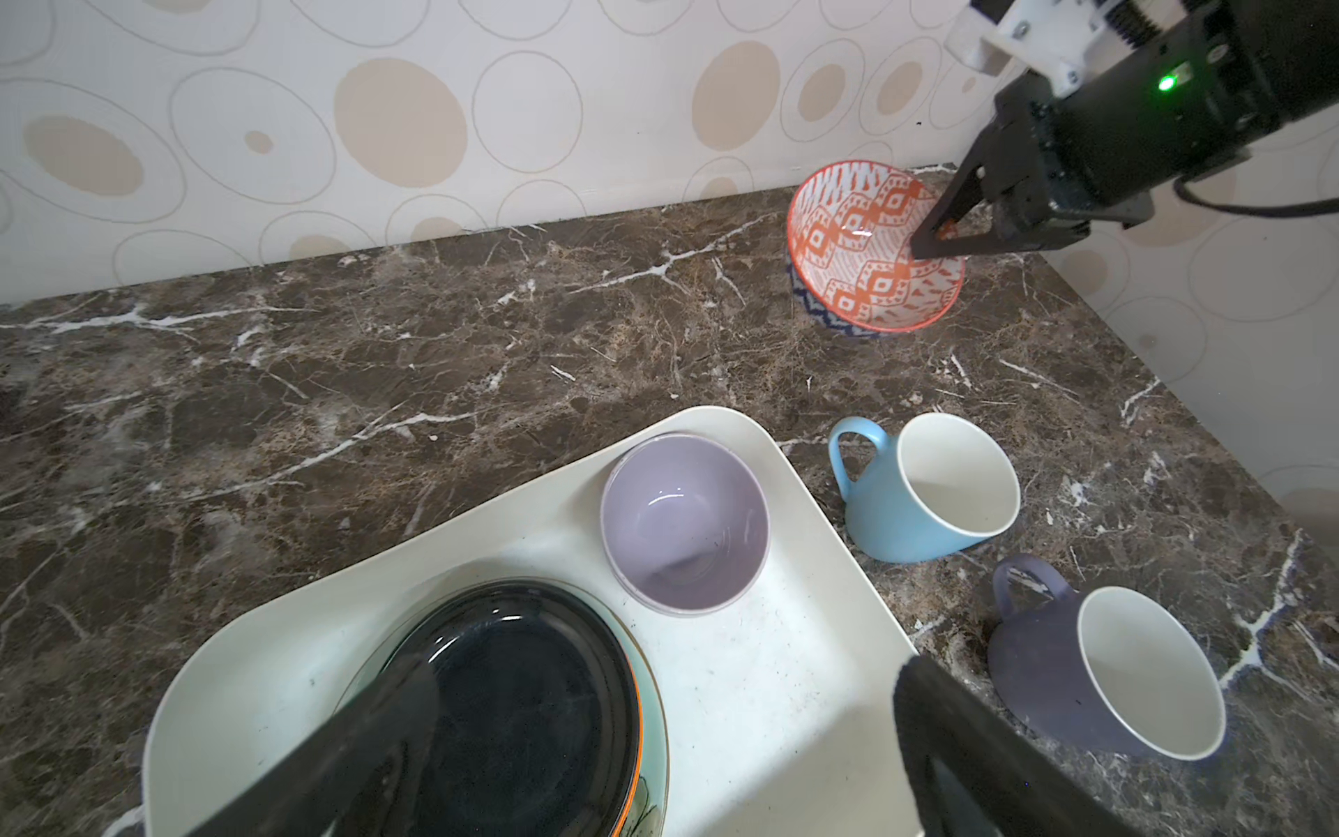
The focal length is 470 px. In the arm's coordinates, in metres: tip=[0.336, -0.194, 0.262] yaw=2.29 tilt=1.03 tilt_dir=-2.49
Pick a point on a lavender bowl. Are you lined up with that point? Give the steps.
Lavender bowl: pixel (685, 521)
Going straight down, the gripper lands at: (618, 719)
Error right in the picture ≈ 0.046 m
Error up in the picture ≈ 0.121 m
Picture right, in the arm's axes = (cos(yaw), sin(yaw)) = (cos(2.29), sin(2.29)) = (-0.659, 0.752)
Picture up, in the arm's axes = (-sin(yaw), cos(yaw)) = (-0.752, -0.659)
Move = error right * picture right + error up * picture up = 0.046 * (-0.659, 0.752) + 0.121 * (-0.752, -0.659) = (-0.121, -0.045) m
Goal = tip + move = (0.336, -0.194) + (-0.121, -0.045) = (0.215, -0.239) m
Distance to move = sqrt((-0.121)^2 + (-0.045)^2) = 0.129 m
Lined up (within 0.02 m)? 0.129 >= 0.02, so no
